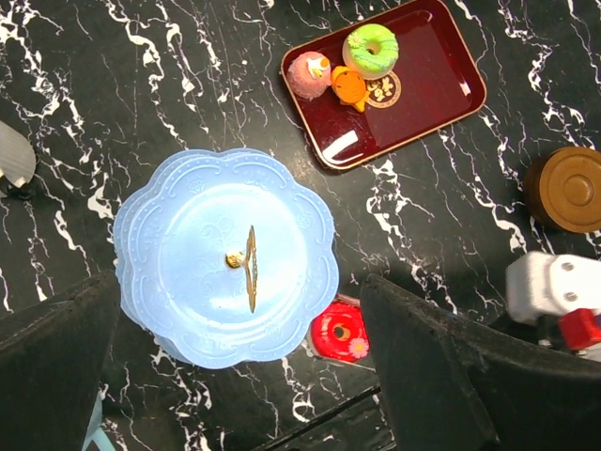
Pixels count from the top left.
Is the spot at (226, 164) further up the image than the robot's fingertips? yes
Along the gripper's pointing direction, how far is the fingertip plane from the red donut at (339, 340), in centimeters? 9.4
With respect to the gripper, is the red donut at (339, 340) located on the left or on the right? right
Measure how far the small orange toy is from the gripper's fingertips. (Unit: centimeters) 42.8
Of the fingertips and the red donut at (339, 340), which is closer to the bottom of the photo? the red donut at (339, 340)
